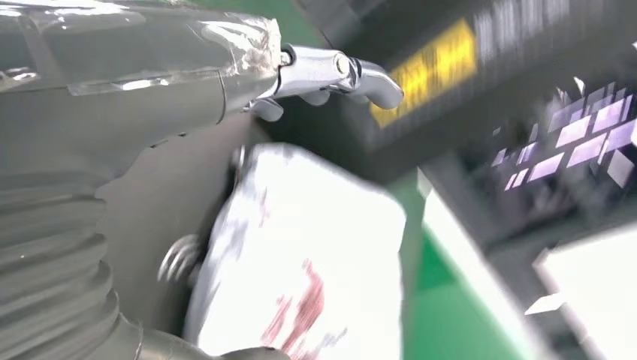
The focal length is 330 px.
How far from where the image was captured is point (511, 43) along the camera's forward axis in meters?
0.236

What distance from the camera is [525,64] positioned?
239 mm

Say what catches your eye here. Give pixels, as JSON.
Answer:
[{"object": "parcel", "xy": [300, 255]}]

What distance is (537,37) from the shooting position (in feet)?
0.751

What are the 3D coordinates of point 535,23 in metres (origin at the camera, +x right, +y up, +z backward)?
(0.153, 0.109, -0.225)

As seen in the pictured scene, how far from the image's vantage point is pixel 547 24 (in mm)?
223

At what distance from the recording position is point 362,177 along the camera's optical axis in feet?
1.091

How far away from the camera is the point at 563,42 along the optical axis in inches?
8.85

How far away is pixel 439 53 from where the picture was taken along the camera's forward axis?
0.841 ft

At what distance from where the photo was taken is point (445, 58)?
256 mm
